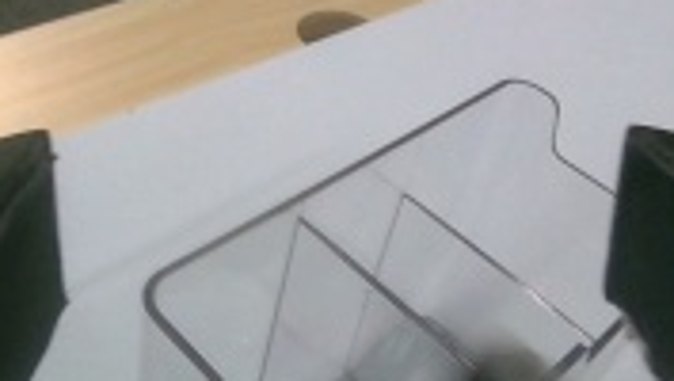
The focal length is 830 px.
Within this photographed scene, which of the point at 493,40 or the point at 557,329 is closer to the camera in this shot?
the point at 557,329

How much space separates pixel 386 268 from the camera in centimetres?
21.9

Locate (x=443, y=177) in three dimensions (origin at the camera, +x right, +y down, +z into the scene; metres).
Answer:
(0.027, -0.004, 0.217)

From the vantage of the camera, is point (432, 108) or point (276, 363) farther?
point (432, 108)

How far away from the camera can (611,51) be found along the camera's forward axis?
0.45m

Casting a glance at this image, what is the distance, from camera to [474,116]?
214 millimetres

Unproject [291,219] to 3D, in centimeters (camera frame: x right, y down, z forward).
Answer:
(-1.0, 0.6, 17.3)

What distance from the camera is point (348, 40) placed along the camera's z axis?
40.9 cm

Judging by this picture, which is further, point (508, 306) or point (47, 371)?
point (47, 371)

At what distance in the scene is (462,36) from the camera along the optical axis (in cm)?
43.2

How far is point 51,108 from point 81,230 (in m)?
0.10

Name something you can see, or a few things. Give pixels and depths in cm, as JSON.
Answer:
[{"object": "box", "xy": [363, 340], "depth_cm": 18.3}]

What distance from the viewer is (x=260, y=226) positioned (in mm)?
166

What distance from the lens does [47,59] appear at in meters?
0.38

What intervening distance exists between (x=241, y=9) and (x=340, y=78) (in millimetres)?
98

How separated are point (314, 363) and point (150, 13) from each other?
28.0cm

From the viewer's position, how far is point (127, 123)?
329 millimetres

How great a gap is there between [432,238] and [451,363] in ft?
0.18
